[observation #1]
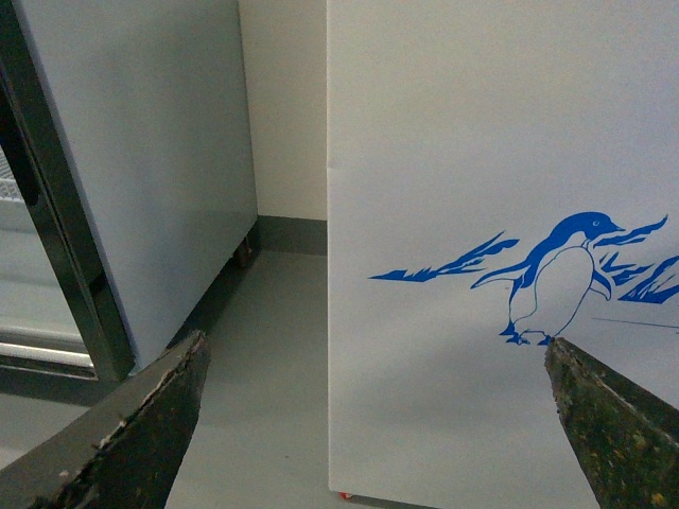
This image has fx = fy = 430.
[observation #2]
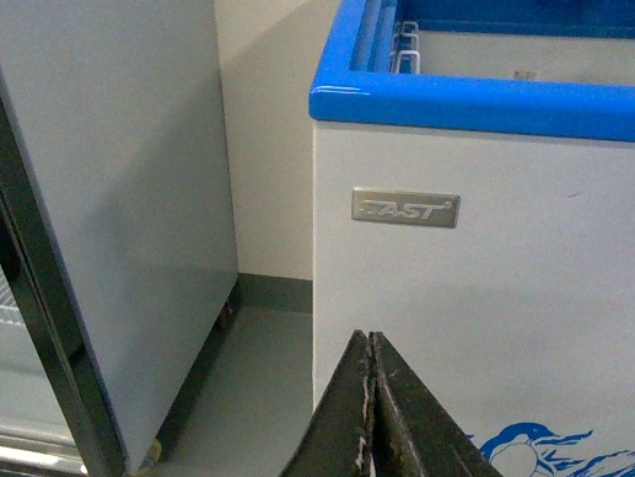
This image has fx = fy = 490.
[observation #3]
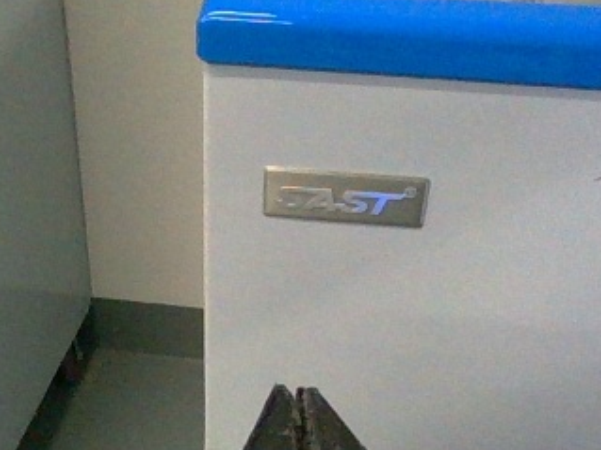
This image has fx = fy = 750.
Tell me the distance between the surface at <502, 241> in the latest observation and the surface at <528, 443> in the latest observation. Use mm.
approx. 129mm
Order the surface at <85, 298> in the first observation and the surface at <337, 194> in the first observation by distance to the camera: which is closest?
the surface at <337, 194> in the first observation
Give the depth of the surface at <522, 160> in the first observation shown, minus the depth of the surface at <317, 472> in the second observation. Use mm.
235mm
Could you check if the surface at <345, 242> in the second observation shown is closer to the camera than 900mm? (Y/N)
Y
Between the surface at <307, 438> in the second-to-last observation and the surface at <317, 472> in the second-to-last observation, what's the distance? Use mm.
approx. 6mm
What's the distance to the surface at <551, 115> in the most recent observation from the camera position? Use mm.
approx. 321mm
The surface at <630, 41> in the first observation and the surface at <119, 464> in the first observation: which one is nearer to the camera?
the surface at <119, 464> in the first observation
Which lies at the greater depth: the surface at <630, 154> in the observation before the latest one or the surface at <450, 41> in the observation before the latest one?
the surface at <450, 41> in the observation before the latest one
